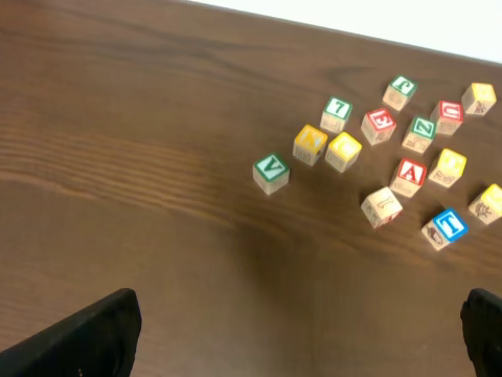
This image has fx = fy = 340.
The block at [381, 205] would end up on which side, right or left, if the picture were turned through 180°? Left
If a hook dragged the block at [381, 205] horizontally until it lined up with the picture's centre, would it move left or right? Left
